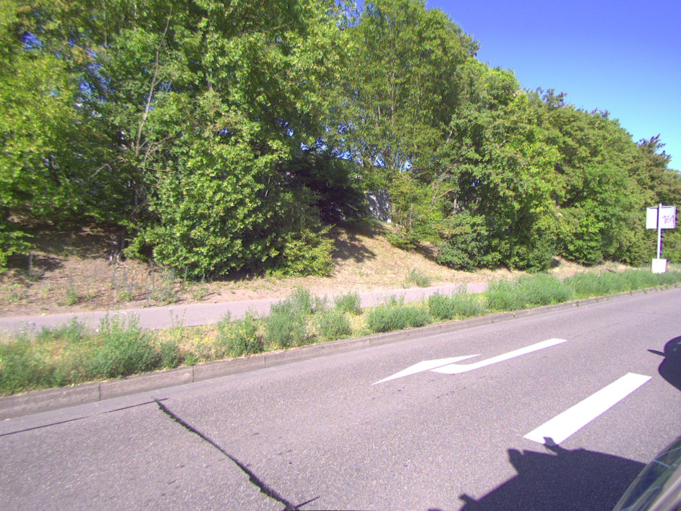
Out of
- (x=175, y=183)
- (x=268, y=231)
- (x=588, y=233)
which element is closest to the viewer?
(x=175, y=183)

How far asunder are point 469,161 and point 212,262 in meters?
11.8

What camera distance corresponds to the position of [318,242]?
44.1 feet

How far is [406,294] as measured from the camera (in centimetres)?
1219

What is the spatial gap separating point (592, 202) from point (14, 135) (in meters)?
29.5

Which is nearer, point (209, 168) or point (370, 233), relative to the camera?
point (209, 168)

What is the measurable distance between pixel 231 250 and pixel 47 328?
519 centimetres

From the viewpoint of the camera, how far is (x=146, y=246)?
11.3m

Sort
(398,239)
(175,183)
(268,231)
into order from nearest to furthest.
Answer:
(175,183)
(268,231)
(398,239)

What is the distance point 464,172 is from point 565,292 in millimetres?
8118

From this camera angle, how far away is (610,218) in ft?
91.2

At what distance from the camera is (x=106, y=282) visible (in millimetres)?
9092

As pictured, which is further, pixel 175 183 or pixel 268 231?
pixel 268 231

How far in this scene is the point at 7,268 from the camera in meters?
8.56

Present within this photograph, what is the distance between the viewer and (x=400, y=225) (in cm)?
1934

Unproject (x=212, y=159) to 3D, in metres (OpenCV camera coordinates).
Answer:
(-3.07, -2.21, 9.97)

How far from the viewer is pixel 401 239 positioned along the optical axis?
18123 mm

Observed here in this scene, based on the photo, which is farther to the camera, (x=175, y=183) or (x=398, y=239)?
(x=398, y=239)

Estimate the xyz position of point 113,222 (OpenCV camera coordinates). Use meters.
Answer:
(-5.34, -0.76, 9.76)

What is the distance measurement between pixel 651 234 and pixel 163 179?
128ft

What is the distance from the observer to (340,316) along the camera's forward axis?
778cm

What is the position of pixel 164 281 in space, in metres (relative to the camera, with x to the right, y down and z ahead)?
(-4.15, 0.60, 9.83)

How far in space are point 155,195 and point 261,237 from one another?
3.11m
